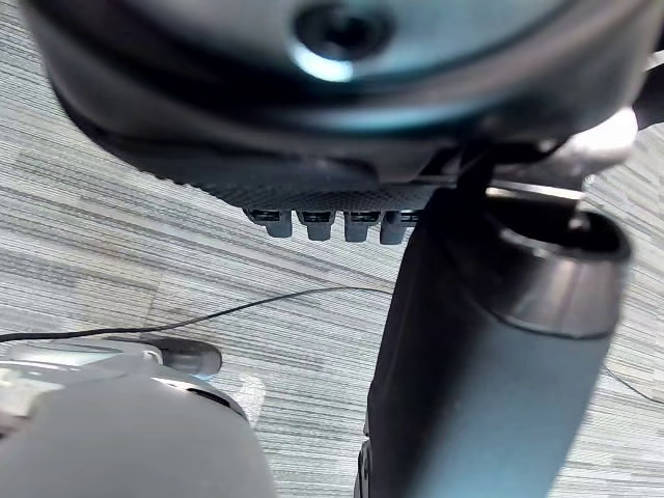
Q1. What's the distance from my viewpoint to the surface at 6,259?
(A) 8.0 cm
(B) 14.4 cm
(C) 25.9 cm
(D) 46.8 cm
A1. D

Q2. Who's farther from the camera here, the surface at 316,430 or the surface at 379,406?
(A) the surface at 379,406
(B) the surface at 316,430
A2. B

Q3. Distance of the surface at 167,335 from the lens?
(A) 11.7 cm
(B) 53.2 cm
(C) 24.9 cm
(D) 113.6 cm
A3. B

Q4. What is the Euclidean distance between the surface at 6,259 and the surface at 167,335?
(A) 16.9 cm
(B) 40.5 cm
(C) 26.1 cm
A4. C

Q5. am i right that the surface at 383,190 is further from camera than the surface at 610,285
(A) No
(B) Yes
A5. B

Q6. Depth reading at the surface at 524,164?
(A) 4.8 cm
(B) 3.3 cm
A6. A

